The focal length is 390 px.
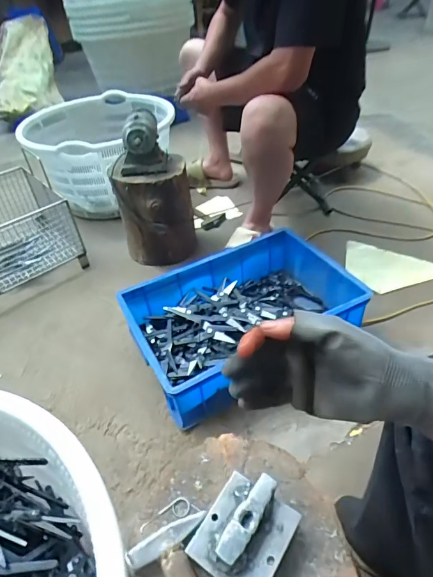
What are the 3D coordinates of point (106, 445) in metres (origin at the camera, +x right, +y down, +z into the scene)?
(-0.235, 0.335, 0.825)

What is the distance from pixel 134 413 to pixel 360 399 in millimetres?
812

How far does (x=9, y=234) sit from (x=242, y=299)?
27.47 inches

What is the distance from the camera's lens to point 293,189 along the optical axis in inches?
54.24

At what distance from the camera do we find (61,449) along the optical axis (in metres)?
0.486

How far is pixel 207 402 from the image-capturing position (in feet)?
2.746

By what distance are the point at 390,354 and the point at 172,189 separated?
910 mm

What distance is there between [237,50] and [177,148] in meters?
0.477

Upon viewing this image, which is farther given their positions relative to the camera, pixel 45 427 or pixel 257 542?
pixel 45 427

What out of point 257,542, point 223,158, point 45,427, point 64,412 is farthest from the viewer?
point 223,158

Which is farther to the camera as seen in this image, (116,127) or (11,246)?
(116,127)

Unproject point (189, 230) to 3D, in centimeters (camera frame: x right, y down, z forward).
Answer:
(-8.6, -18.5, 122.4)

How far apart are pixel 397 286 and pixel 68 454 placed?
3.311 ft

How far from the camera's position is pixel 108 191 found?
1379mm

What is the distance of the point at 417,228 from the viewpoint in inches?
51.81

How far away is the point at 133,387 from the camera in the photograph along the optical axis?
1052 millimetres

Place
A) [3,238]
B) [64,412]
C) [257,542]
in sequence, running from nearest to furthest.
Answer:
[257,542], [64,412], [3,238]

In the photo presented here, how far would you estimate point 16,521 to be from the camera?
1.794ft

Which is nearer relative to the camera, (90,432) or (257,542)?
(257,542)

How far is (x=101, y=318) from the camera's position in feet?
3.571

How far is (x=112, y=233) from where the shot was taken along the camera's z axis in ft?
4.914

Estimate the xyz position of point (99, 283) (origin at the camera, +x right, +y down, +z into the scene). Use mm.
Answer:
(-350, -14, 1158)

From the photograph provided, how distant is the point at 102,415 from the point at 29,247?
555 millimetres
